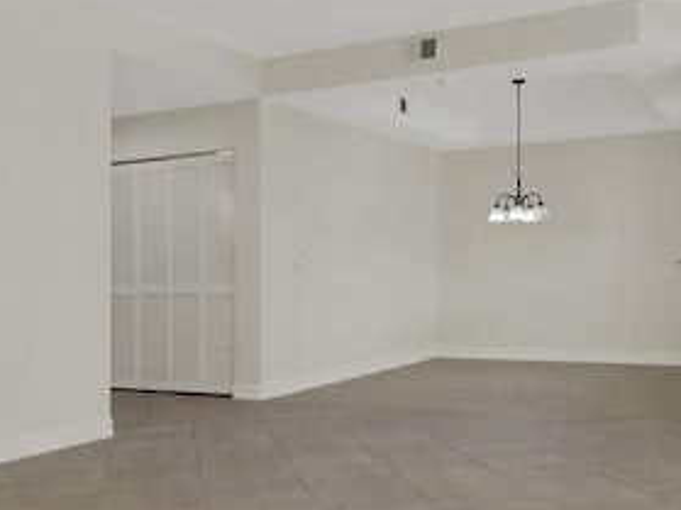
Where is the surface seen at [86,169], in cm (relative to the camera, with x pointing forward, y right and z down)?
(510, -158, -53)

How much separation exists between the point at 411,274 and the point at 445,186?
136 centimetres

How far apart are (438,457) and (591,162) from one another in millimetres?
5608

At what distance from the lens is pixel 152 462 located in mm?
4340

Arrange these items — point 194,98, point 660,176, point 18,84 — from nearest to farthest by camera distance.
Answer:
point 18,84
point 194,98
point 660,176

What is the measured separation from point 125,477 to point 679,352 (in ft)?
20.9

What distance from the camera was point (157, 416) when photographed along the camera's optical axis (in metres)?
5.90

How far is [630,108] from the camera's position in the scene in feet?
24.1

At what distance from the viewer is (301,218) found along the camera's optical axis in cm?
702

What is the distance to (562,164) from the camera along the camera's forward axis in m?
8.83

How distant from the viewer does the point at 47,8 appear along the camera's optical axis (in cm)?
494

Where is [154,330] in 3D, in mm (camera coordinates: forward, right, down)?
(7294, -1706, 740)

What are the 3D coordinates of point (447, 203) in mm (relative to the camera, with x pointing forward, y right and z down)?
(9467, 1415, -645)

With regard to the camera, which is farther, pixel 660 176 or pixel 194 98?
pixel 660 176

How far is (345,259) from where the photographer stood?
7.65 meters

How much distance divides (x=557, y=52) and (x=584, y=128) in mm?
3377

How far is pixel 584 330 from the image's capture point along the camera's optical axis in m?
8.56

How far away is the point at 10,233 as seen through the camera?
15.2 feet

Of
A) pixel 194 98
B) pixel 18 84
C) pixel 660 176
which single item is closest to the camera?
pixel 18 84

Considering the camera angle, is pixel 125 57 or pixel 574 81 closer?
pixel 125 57

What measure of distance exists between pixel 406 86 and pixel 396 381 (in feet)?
9.37

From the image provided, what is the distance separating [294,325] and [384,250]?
1.86 metres
